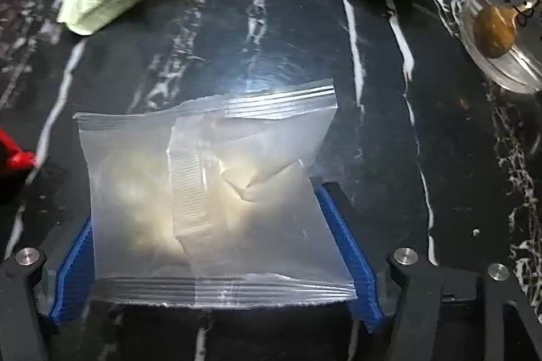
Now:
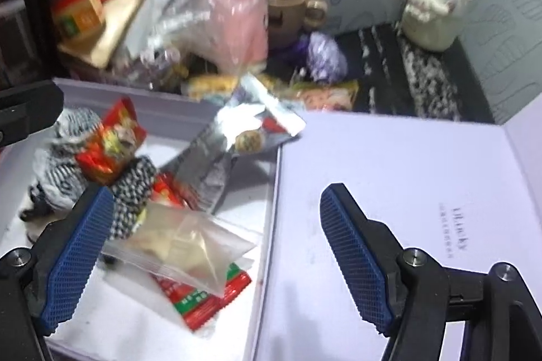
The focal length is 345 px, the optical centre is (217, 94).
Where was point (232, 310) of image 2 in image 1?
out of view
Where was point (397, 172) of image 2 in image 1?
out of view
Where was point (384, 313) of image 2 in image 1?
on the gripper
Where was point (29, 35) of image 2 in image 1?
out of view
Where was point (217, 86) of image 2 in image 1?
out of view
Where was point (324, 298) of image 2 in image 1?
out of view
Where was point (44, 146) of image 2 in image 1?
out of view
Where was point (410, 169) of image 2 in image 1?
out of view
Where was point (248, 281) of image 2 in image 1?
out of view
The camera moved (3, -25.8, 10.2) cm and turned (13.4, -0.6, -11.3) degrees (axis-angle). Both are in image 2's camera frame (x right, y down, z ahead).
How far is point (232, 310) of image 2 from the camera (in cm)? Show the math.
Match in image 1: out of view, so can't triangulate
Depth ~ 21.2 cm
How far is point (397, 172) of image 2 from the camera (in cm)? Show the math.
Match in image 1: out of view, so can't triangulate
Depth ~ 22.4 cm
